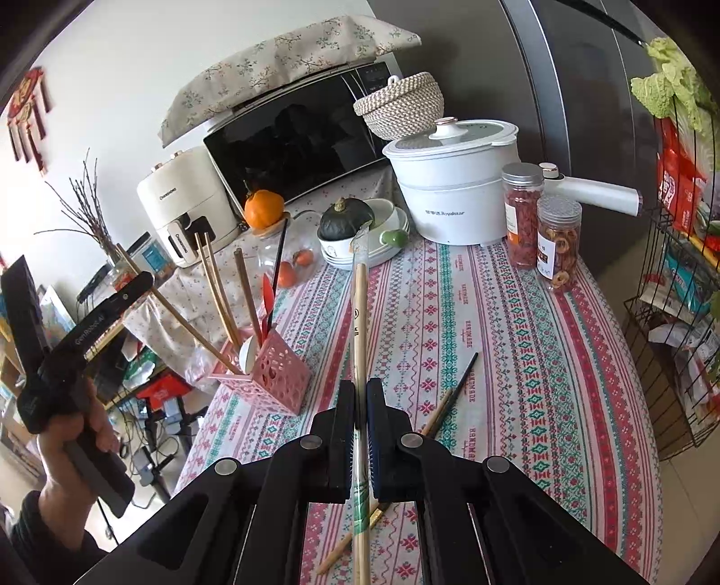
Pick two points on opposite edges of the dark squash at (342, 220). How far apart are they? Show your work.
Real size ~ 10.1 cm
Endpoints: (320, 238), (365, 203)
Size in the image = sqrt((365 - 320)**2 + (238 - 203)**2) = 57 px
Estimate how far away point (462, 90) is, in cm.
49.2
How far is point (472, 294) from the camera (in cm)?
36.3
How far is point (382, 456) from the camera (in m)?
0.075
